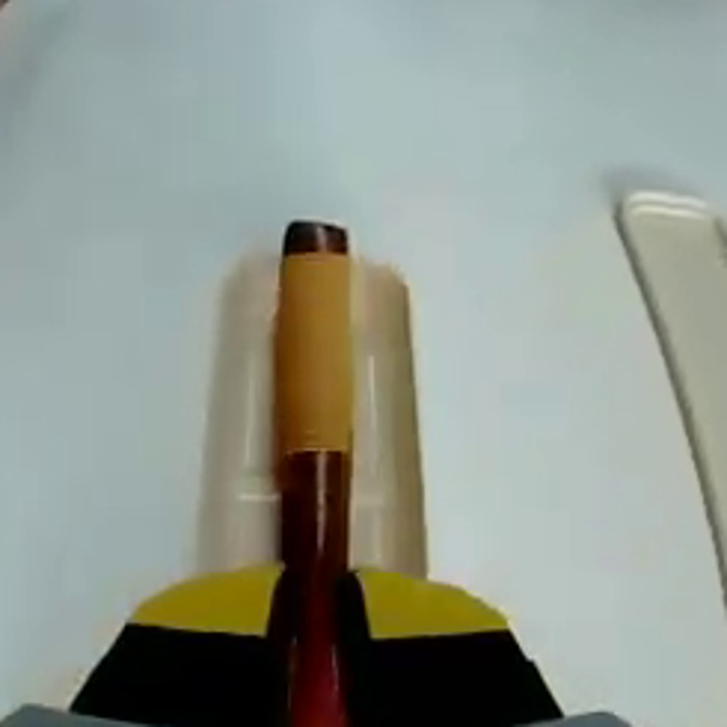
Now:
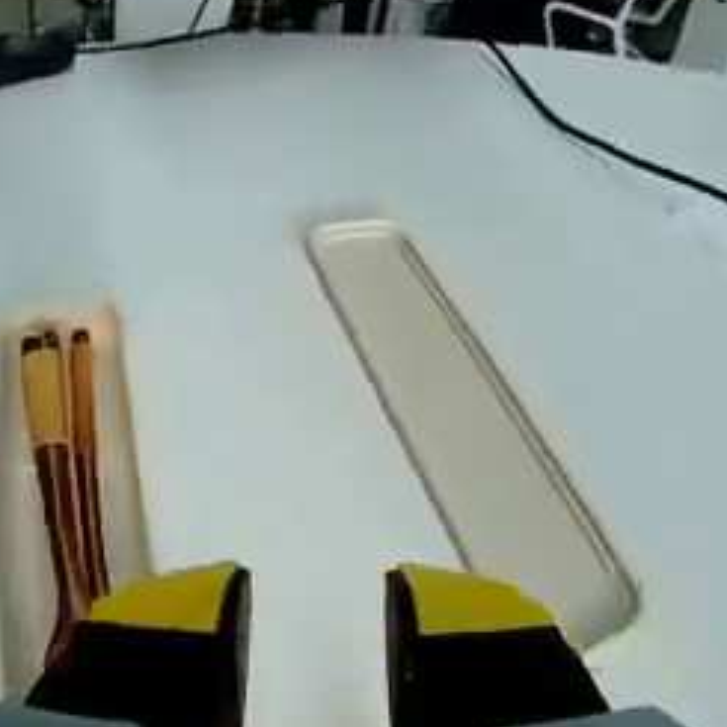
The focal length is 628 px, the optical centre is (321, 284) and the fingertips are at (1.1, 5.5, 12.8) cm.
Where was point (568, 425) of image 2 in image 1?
out of view
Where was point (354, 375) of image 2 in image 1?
[660, 389]
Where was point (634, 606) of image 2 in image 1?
out of view
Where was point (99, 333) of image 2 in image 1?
[369, 272]
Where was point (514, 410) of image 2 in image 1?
out of view
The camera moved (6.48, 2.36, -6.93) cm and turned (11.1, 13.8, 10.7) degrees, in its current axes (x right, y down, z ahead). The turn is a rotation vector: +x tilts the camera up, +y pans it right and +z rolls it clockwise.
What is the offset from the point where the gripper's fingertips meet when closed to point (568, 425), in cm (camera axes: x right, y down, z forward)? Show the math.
Match in image 1: out of view, so can't triangulate
Estimated depth ≈ 25.4 cm
Right of the camera ≈ 10.8 cm
Down from the camera ≈ 6.2 cm
Offset = (right, down, depth) - fingertips = (10.8, 6.2, 25.4) - (1.1, 5.5, 12.8) = (9.7, 0.7, 12.6) cm
Between the fingers? no
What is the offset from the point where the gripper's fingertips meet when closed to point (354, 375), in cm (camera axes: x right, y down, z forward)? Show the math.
Match in image 1: (660, 389)
Lens distortion: too large to triangulate
Estimated depth ≈ 26.4 cm
Right of the camera = (x - centre x) · depth / focal length = (354 - 321) · 26.4 / 628 = 1.4 cm
Down from the camera = (y - centre y) · depth / focal length = (375 - 284) · 26.4 / 628 = 3.8 cm
Offset = (right, down, depth) - fingertips = (1.4, 3.8, 26.4) - (1.1, 5.5, 12.8) = (0.3, -1.7, 13.6) cm
Between the fingers? no
